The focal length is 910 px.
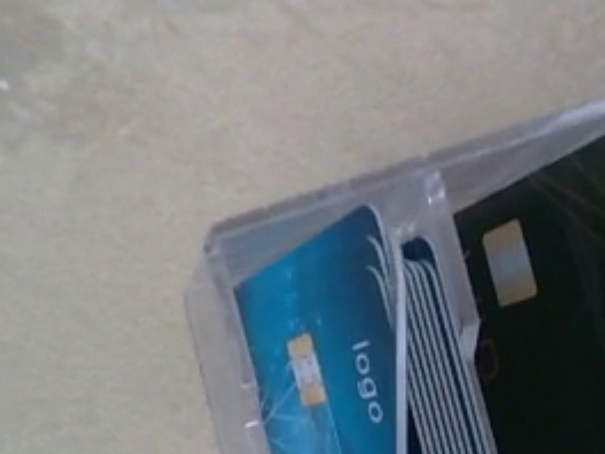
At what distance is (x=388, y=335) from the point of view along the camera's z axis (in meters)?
0.12

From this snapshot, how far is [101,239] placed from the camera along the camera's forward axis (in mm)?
183

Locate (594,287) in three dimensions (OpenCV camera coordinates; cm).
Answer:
(3.7, 0.8, 11.1)

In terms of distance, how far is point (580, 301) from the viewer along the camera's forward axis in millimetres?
113

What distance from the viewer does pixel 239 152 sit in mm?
180

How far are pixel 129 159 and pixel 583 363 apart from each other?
0.342 feet

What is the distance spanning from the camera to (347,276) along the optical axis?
12.6 cm

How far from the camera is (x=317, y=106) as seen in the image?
0.18m

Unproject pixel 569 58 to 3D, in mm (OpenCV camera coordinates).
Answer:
(51, -32, 171)

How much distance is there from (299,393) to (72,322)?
6.0 cm

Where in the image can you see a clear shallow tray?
(230, 377)

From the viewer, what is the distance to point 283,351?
0.468 feet

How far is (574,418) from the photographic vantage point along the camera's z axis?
11.4 centimetres

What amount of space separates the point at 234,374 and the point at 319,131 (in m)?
0.05
